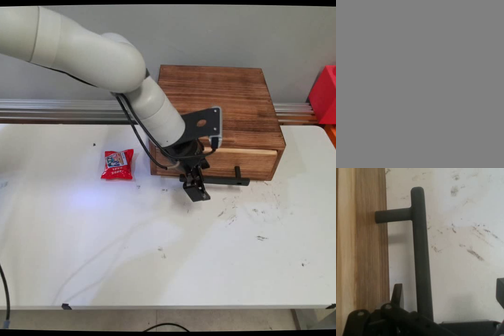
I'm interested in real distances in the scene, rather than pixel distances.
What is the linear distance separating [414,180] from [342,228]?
169 millimetres

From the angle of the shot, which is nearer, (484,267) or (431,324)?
(431,324)

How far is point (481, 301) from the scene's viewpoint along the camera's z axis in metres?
0.263

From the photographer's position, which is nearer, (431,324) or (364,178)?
(431,324)

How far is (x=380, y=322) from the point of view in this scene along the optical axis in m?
0.118

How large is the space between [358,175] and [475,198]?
16.3cm

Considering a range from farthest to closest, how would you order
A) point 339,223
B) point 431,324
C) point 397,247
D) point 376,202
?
point 397,247 > point 376,202 > point 339,223 > point 431,324

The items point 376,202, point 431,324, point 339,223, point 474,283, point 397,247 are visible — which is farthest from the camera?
point 397,247

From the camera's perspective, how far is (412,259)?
0.934 ft

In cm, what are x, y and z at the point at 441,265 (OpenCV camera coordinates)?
(2.8, 1.8, 27.8)

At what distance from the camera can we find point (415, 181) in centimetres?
30.7

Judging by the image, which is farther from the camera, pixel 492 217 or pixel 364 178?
pixel 492 217

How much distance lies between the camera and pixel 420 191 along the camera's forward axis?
0.227 m

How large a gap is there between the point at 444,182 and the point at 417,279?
160 millimetres

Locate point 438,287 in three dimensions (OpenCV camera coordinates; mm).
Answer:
(23, 46, 273)

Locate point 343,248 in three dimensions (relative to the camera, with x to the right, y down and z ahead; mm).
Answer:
(-62, -3, 169)

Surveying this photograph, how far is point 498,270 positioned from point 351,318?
205 mm

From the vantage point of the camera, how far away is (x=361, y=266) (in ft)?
0.587

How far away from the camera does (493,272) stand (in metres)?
0.269

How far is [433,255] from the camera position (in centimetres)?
28.2

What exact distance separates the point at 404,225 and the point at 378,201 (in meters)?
0.058

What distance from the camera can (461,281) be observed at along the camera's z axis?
0.271 metres

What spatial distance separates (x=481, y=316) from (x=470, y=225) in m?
0.115
